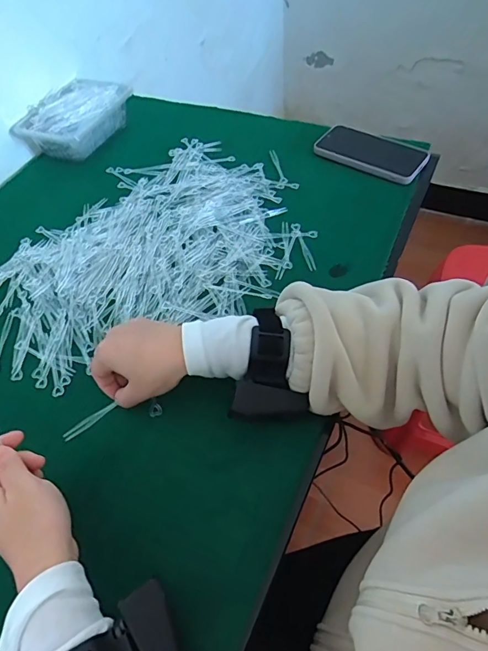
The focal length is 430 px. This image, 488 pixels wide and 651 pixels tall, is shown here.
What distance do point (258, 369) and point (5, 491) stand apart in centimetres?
21.6

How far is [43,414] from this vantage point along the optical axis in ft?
1.445

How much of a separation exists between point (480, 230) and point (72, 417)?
5.175 ft

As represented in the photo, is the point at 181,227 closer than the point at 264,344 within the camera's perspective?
No

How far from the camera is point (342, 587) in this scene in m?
0.457

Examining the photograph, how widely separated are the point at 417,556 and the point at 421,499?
0.136 feet

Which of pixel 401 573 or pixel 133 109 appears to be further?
pixel 133 109

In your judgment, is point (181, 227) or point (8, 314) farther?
point (181, 227)

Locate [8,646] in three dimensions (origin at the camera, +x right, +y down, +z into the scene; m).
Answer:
(-0.153, 0.208, 0.281)

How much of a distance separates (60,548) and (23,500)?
0.141 ft

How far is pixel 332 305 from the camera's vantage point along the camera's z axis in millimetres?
395

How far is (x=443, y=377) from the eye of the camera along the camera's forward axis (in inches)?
14.24

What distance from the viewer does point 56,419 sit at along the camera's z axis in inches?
17.20

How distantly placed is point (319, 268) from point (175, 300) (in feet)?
0.586

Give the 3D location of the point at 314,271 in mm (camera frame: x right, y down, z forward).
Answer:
(86, -65, 526)

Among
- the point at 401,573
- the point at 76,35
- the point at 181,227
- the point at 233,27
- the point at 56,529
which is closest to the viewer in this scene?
the point at 401,573

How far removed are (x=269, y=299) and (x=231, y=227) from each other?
135 millimetres

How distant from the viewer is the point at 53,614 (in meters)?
0.281

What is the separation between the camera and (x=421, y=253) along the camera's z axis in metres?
1.352

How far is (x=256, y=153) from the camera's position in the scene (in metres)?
0.680

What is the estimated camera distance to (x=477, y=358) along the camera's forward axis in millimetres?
323

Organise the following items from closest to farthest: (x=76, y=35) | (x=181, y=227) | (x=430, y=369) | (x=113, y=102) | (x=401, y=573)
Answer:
(x=401, y=573), (x=430, y=369), (x=181, y=227), (x=113, y=102), (x=76, y=35)

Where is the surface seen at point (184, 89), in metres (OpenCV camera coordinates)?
(-0.161, -0.635, 1.166)
